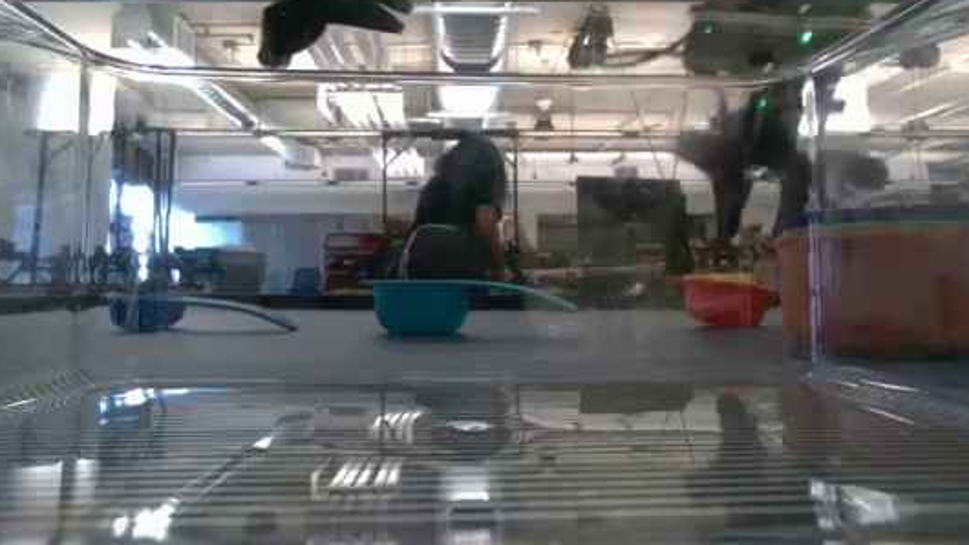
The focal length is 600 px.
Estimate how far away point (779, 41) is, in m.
0.524
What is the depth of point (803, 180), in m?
0.574
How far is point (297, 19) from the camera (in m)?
0.518
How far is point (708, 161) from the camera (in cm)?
51.2
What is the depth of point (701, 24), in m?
0.558
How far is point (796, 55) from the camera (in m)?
0.508
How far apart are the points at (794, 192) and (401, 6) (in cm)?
41.2
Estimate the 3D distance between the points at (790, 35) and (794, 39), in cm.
0.5
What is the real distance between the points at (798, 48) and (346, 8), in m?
0.380
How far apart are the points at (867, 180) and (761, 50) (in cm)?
15.1
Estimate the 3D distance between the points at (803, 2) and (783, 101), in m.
0.117
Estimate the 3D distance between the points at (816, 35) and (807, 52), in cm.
1.4
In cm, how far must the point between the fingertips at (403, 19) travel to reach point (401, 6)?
1.5
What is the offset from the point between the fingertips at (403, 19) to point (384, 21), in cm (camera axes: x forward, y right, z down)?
0.3, -1.5, 0.1
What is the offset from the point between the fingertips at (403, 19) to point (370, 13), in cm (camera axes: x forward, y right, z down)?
0.2, -2.7, -0.5
